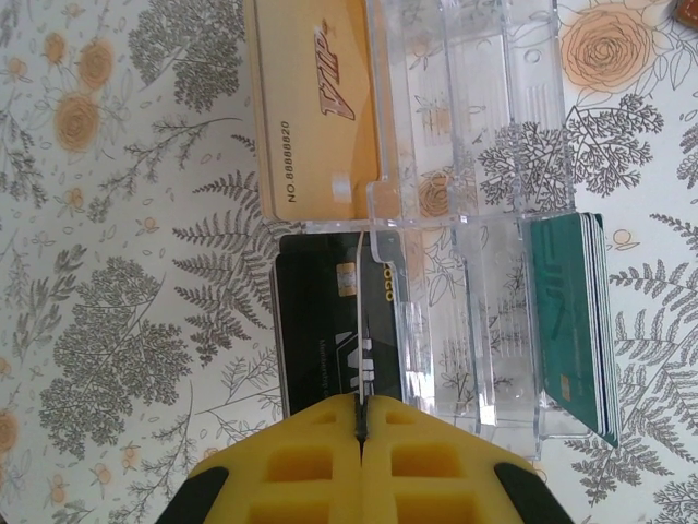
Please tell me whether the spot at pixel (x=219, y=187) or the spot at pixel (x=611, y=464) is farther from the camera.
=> spot at pixel (x=219, y=187)
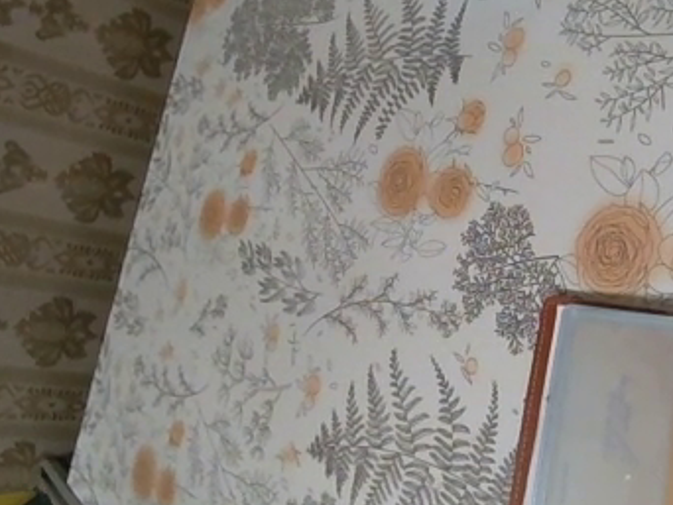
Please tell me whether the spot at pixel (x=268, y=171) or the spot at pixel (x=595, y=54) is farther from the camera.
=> spot at pixel (x=268, y=171)
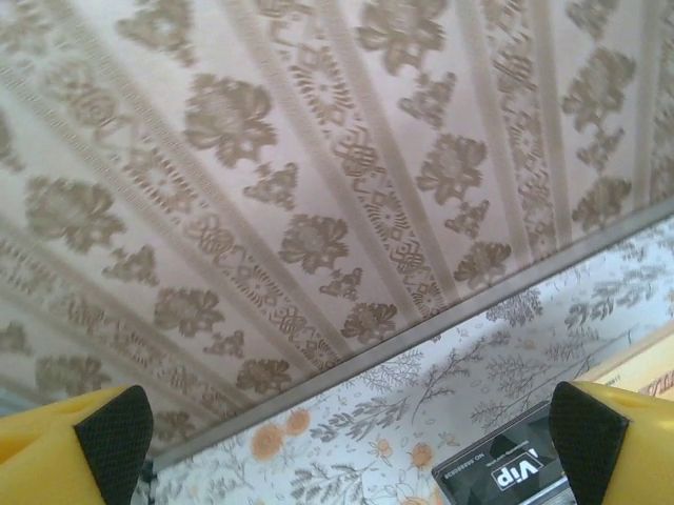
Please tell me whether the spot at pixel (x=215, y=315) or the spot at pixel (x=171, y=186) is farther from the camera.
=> spot at pixel (x=215, y=315)
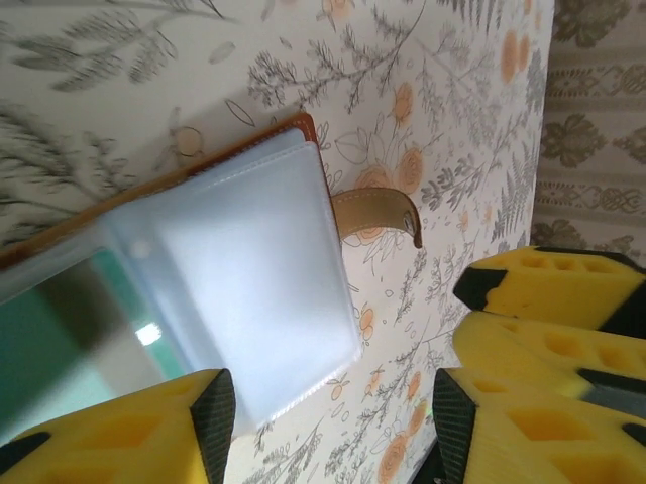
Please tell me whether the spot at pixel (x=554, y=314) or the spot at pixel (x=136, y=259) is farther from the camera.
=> spot at pixel (x=554, y=314)
